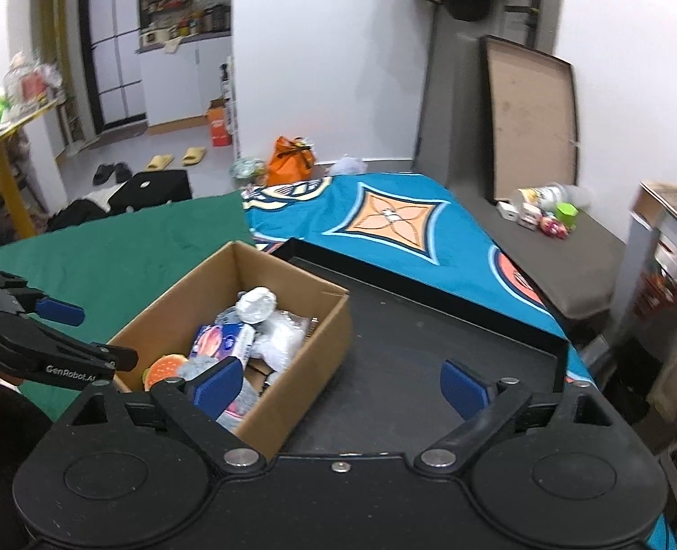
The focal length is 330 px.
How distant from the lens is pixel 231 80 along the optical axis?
136.0 centimetres

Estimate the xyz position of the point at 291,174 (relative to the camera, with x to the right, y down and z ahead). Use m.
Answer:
(-0.198, -0.422, 1.357)

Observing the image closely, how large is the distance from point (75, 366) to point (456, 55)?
812 millimetres

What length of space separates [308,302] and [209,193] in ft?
4.535

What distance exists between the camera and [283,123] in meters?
1.427

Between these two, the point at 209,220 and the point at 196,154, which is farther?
the point at 196,154

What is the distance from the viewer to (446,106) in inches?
52.24

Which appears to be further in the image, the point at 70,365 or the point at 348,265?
the point at 348,265

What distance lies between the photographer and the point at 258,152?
148.7 centimetres

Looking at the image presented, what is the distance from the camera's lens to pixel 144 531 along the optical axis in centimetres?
3.2

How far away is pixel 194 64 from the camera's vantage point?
1981 mm

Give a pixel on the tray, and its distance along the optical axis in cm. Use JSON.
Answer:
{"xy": [421, 343], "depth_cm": 37.7}

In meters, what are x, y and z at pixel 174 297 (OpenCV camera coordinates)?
(-0.161, 0.022, 0.301)

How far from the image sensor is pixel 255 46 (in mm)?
1151

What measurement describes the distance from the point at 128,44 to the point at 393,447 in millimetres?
3369

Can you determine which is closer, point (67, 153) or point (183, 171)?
point (183, 171)

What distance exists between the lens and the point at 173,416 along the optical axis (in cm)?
6.7

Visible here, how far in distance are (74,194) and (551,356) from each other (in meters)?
2.411
